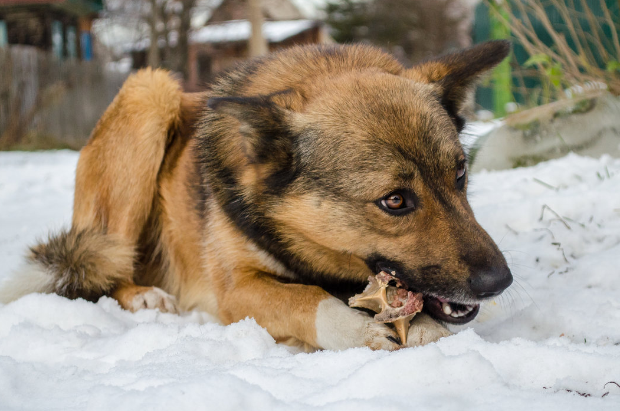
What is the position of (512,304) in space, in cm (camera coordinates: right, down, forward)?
(94, 46, 249)

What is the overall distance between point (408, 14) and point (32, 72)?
82.3 ft

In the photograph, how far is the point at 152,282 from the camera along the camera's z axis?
3.41m

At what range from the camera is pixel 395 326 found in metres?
2.05

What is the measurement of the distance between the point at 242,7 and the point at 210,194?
2378 cm

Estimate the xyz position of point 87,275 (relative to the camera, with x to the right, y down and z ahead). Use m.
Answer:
(-1.17, 0.37, 2.84)

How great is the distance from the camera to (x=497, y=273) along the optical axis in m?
1.93

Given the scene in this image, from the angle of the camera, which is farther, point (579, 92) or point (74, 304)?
point (579, 92)

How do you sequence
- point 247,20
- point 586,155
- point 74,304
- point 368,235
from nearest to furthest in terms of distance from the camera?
1. point 368,235
2. point 74,304
3. point 586,155
4. point 247,20

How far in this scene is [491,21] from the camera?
13307 mm

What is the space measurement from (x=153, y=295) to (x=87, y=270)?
36 centimetres

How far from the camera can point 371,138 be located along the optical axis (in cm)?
217

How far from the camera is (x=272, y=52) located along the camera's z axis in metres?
3.05

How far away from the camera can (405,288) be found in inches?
83.6

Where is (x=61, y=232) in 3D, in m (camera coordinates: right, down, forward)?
(-1.42, 0.15, 3.07)

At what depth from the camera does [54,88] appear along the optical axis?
12.7 m

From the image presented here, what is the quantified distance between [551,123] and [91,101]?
1333 centimetres

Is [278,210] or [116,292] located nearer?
[278,210]

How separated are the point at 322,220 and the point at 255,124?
50 cm

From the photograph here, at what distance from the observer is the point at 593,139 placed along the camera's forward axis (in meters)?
4.99

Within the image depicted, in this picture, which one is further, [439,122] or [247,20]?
[247,20]

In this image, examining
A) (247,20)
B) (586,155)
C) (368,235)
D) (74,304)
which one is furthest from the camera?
(247,20)

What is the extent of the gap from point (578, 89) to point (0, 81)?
1153 cm
